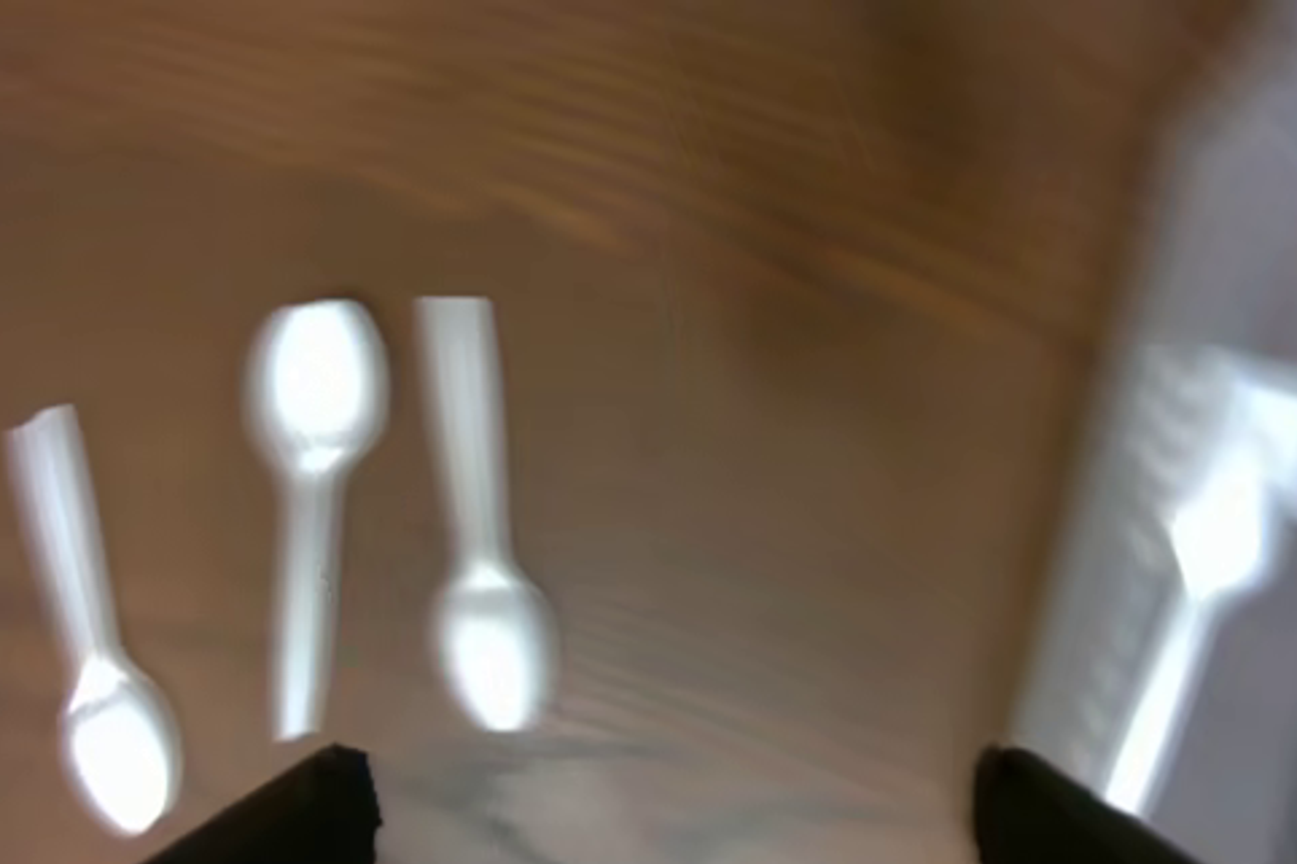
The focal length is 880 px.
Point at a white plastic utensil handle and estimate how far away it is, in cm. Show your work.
Pixel: (47, 453)
Opposite edges: (37, 416), (89, 658)
Apparent size = √((89 - 37)² + (658 - 416)²) = 248 px
Real size ≈ 9.9 cm
Distance = focal length × real size / apparent size = 880 × 9.9 / 248 = 35.1 cm
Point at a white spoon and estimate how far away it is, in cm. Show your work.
Pixel: (316, 375)
Opposite edges: (317, 302), (317, 728)
Apparent size = 728 - 302 = 426 px
Real size ≈ 16.5 cm
Distance = focal length × real size / apparent size = 880 × 16.5 / 426 = 34.1 cm
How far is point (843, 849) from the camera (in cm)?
32.9
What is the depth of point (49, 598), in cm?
34.5
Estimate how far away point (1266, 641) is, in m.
0.32
